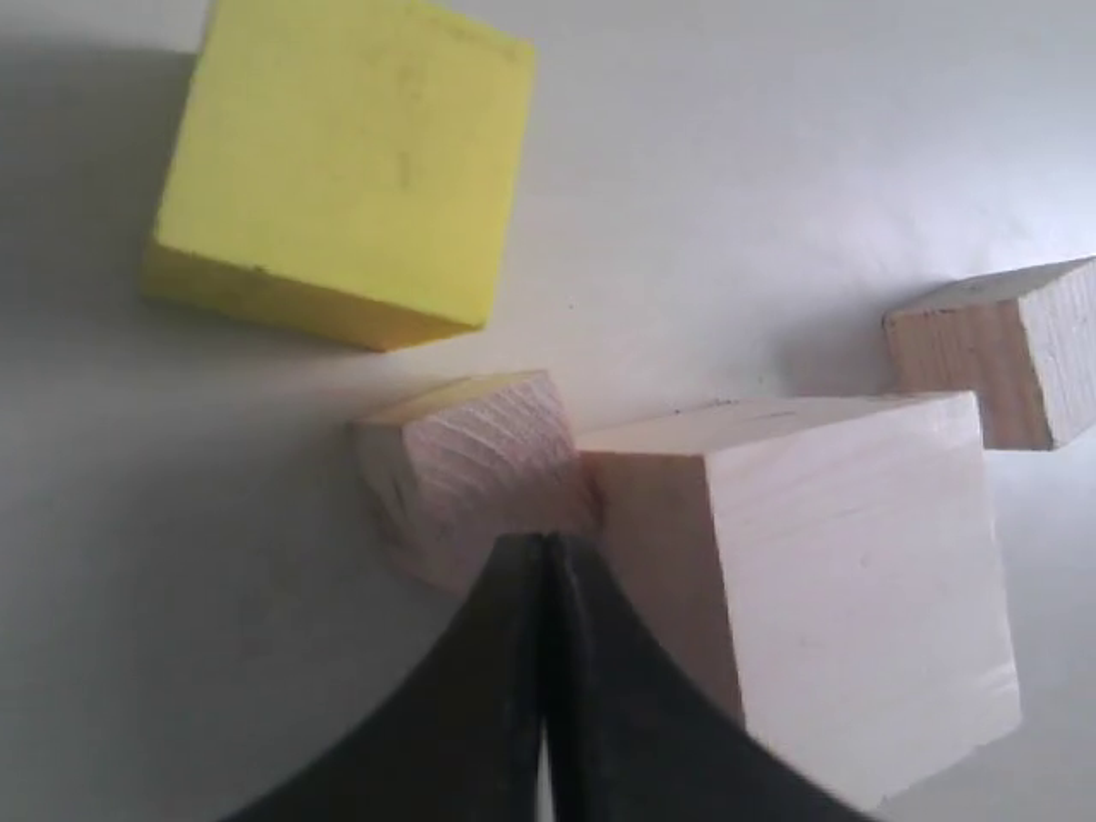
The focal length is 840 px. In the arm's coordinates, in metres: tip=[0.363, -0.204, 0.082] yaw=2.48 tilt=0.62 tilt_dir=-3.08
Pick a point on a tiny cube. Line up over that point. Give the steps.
Tiny cube: pixel (471, 471)
Where the gripper would land: (395, 530)
Gap right in the image ≈ 0.012 m
Gap up in the image ≈ 0.013 m
Image right, in the arm's axes = (cos(yaw), sin(yaw)) = (cos(2.48), sin(2.48)) = (-0.789, 0.614)
Image up, in the arm's axes = (-sin(yaw), cos(yaw)) = (-0.614, -0.789)
Move = gap right · image right + gap up · image up = 0.012 · (-0.789, 0.614) + 0.013 · (-0.614, -0.789) = (-0.017, -0.003) m
New position = tip + move = (0.363, -0.204) + (-0.017, -0.003) = (0.346, -0.207) m
Length of the move = √((-0.017)² + (-0.003)²) = 0.017 m
Lined up already (within 0.02 m)? 0.017 < 0.02, so yes
